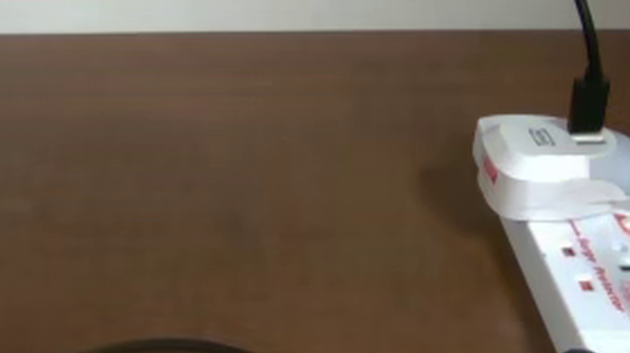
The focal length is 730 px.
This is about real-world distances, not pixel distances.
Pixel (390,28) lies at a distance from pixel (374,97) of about 0.13 m.
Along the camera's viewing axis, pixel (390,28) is 0.63 m out.
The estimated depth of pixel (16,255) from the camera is 0.37 m.
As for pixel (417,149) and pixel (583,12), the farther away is pixel (417,149).
